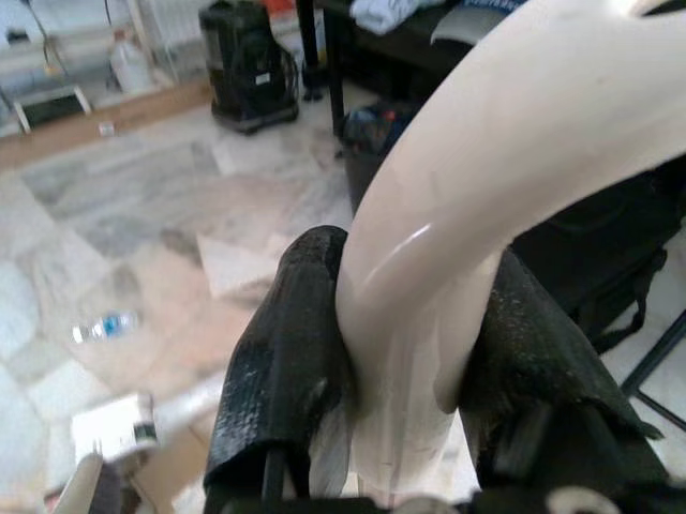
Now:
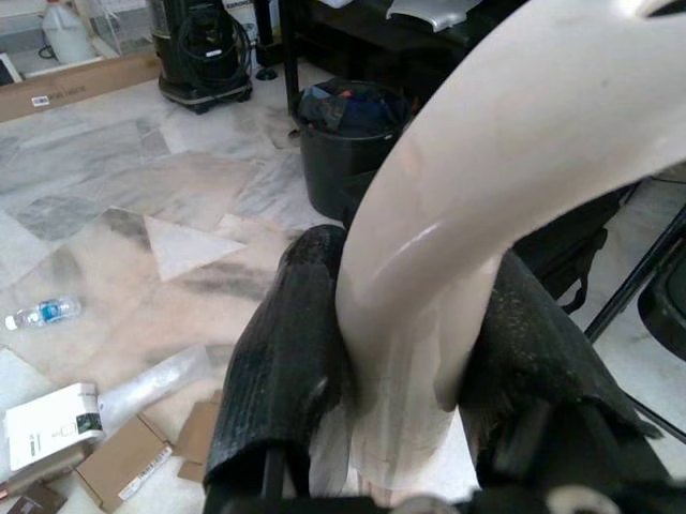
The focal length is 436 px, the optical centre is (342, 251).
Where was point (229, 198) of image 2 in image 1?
[276, 217]
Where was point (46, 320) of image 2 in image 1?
[108, 333]
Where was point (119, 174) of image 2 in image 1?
[174, 195]
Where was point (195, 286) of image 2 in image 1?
[243, 303]
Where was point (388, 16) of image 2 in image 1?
[432, 41]
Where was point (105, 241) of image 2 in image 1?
[161, 259]
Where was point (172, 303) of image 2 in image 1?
[221, 319]
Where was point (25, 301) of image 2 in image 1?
[90, 314]
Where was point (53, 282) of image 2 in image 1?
[114, 297]
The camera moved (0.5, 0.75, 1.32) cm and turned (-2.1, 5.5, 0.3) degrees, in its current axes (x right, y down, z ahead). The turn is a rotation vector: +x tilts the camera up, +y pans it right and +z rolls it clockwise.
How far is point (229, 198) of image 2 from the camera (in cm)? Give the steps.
Same point in image 1: (276, 217)
Lens distortion: small
With the camera's turn undone = (276, 217) rotated by (2.1, -5.5, -0.3) degrees = (232, 200)
Parallax in x = 232 - 229 = 3 px, too small to triangulate
Estimated depth ≈ 122.2 cm
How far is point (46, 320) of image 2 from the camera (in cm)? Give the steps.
Same point in image 1: (108, 333)
Lens distortion: small
With the camera's turn undone = (108, 333) rotated by (2.1, -5.5, -0.3) degrees = (53, 322)
Parallax in x = 53 - 46 = 7 px, too small to triangulate
Estimated depth ≈ 91.5 cm
